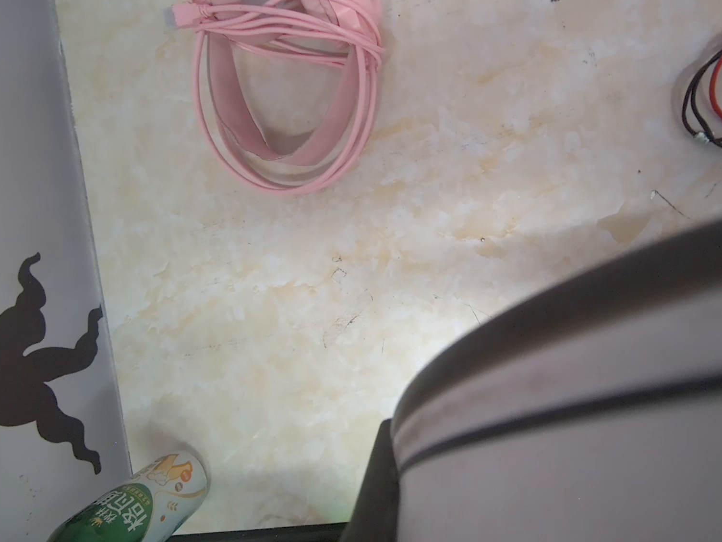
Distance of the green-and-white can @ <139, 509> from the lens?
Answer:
It's 0.318 metres away.
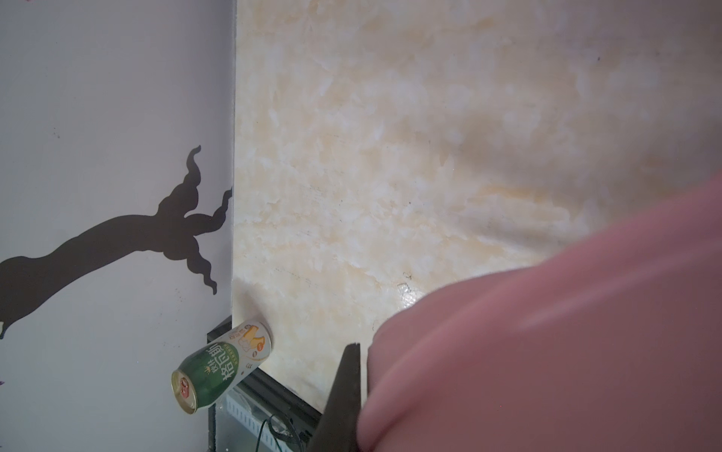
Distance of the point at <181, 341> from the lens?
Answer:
It's 0.447 metres away.
